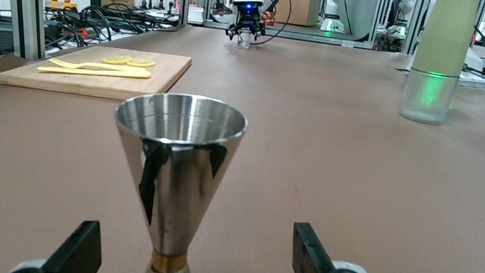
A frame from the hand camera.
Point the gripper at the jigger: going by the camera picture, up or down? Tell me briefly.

Up, toward the jigger.

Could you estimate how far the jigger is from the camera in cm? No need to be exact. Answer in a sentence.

The depth is 10 cm.

